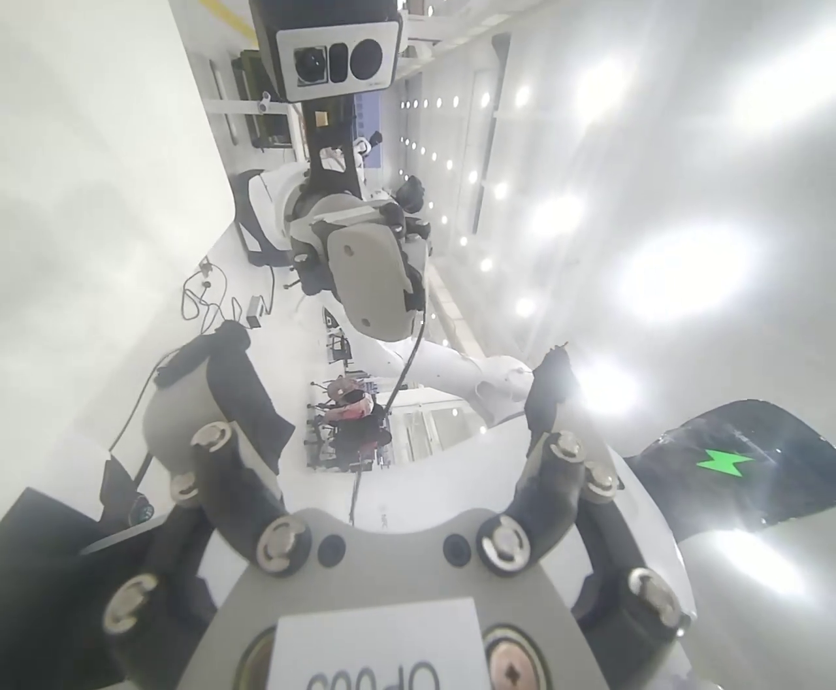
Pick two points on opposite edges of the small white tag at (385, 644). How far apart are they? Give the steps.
Physical size ≈ 3.3 cm
Endpoints: (274, 644), (482, 644)
Apparent size = 482 − 274 = 208 px
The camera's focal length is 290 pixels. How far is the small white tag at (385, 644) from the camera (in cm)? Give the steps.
Depth = focal length × physical size ÷ apparent size = 290 × 3.3 ÷ 208 = 4.6 cm
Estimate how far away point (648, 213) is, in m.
3.121
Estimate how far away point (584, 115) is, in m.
3.632
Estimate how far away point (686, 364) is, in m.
2.913
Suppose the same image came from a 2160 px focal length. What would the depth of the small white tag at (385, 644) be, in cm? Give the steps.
Depth = focal length × physical size ÷ apparent size = 2160 × 3.3 ÷ 208 = 34.3 cm
